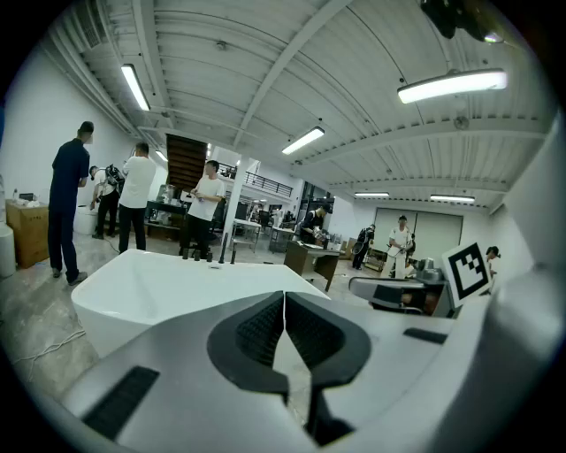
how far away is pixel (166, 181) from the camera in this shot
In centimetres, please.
397.3 centimetres
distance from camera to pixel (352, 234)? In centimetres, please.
552.3 centimetres
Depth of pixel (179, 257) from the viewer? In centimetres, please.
92.7 centimetres
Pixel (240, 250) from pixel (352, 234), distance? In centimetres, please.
472.5 centimetres
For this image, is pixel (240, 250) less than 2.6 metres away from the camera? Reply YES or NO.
NO
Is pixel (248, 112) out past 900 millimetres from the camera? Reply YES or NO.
YES
